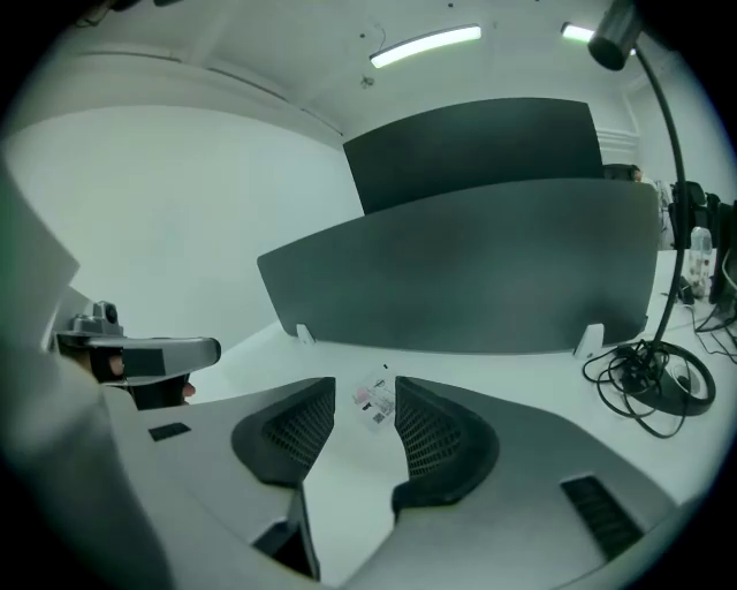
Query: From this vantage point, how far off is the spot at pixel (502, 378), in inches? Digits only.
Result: 7.7
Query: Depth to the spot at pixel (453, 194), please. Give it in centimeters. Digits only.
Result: 18.4
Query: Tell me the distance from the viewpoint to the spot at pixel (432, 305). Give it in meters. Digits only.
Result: 0.253
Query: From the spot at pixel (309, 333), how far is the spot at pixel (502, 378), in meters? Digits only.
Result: 0.411
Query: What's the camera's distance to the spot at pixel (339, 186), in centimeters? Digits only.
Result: 232.7
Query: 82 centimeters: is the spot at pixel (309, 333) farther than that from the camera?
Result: no
